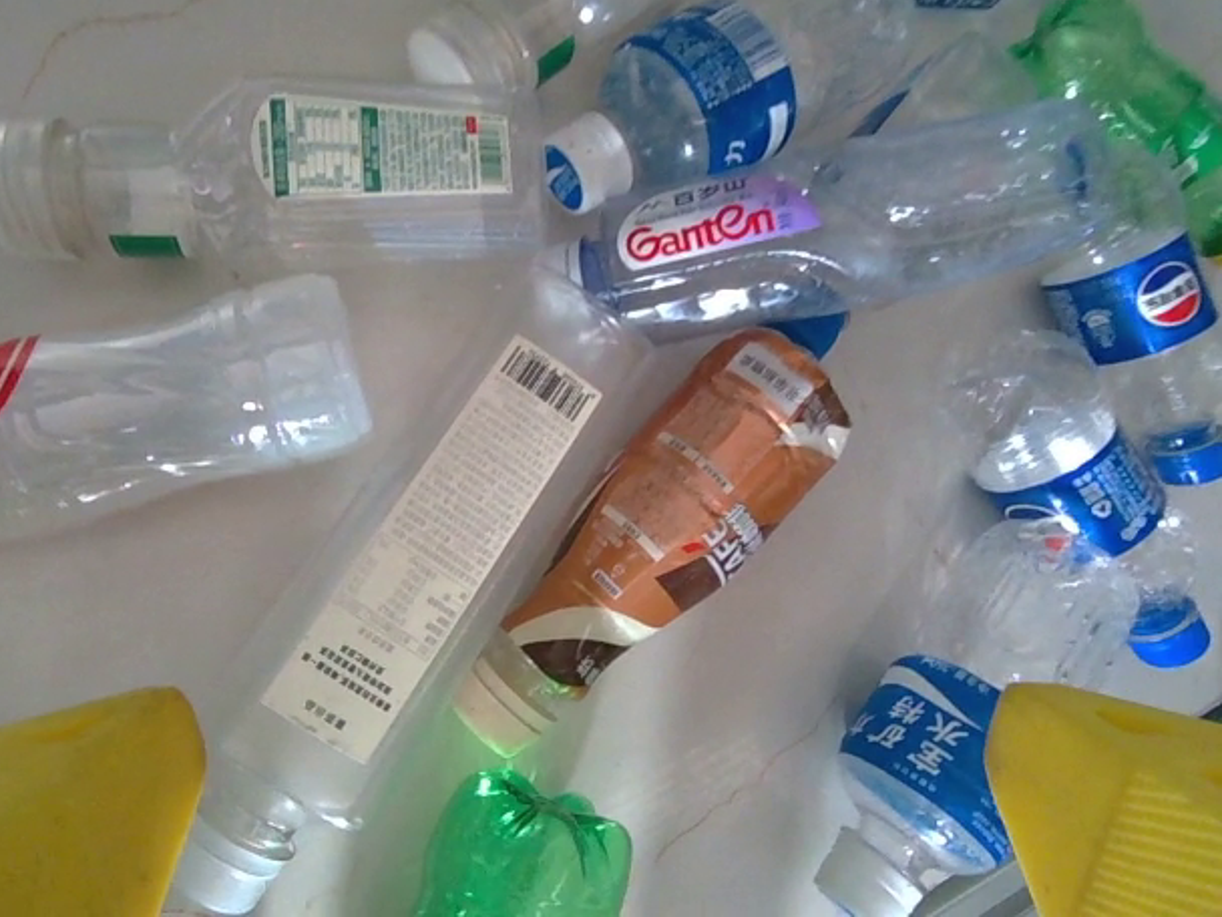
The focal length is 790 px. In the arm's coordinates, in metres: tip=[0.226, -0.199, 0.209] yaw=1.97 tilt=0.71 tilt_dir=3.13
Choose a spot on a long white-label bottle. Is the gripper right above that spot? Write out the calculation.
Long white-label bottle: at (421, 558)
Going straight down, the gripper lands at: (437, 651)
Error right in the image ≈ -0.005 m
Error up in the image ≈ 0.026 m
Image right, in the arm's axes = (cos(yaw), sin(yaw)) = (cos(1.97), sin(1.97)) = (-0.389, 0.921)
Image up, in the arm's axes = (-sin(yaw), cos(yaw)) = (-0.921, -0.389)
Move = error right * image right + error up * image up = -0.005 * (-0.389, 0.921) + 0.026 * (-0.921, -0.389) = (-0.022, -0.015) m
New position = tip + move = (0.226, -0.199) + (-0.022, -0.015) = (0.204, -0.214) m
Length of the move = sqrt((-0.022)^2 + (-0.015)^2) = 0.027 m
Lined up (within 0.02 m)? 0.027 >= 0.02, so no
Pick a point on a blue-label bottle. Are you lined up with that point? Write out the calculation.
Blue-label bottle: at (1152, 294)
Going straight down, the gripper lands at: (437, 651)
Error right in the image ≈ 0.297 m
Error up in the image ≈ 0.135 m
Image right, in the arm's axes = (cos(yaw), sin(yaw)) = (cos(1.97), sin(1.97)) = (-0.389, 0.921)
Image up, in the arm's axes = (-sin(yaw), cos(yaw)) = (-0.921, -0.389)
Move = error right * image right + error up * image up = 0.297 * (-0.389, 0.921) + 0.135 * (-0.921, -0.389) = (-0.240, 0.221) m
New position = tip + move = (0.226, -0.199) + (-0.240, 0.221) = (-0.014, 0.022) m
Length of the move = sqrt((-0.240)^2 + 0.221^2) = 0.326 m
Lined up (within 0.02 m)? 0.326 >= 0.02, so no
